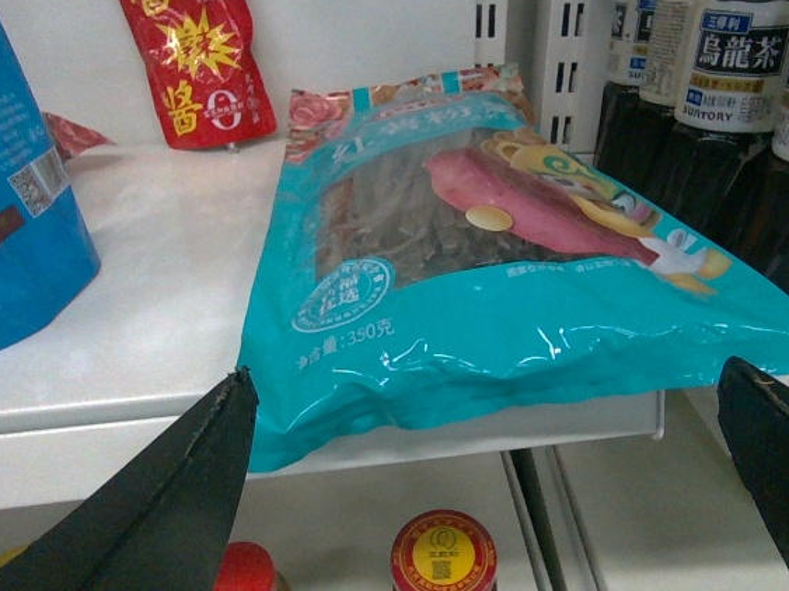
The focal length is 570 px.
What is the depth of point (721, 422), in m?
0.101
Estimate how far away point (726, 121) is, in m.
0.337
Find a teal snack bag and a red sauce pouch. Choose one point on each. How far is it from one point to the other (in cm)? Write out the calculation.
Teal snack bag: pixel (505, 270), depth ≈ 21.2 cm
Red sauce pouch: pixel (191, 45), depth ≈ 43.8 cm
Difference across the image ≈ 28.1 cm
Depth difference = 43.8 - 21.2 = 22.6 cm
Total distance = sqrt(difference across the image^2 + depth difference^2) = sqrt(28.1^2 + 22.6^2) = 36.1 cm
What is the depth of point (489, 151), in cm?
30.2
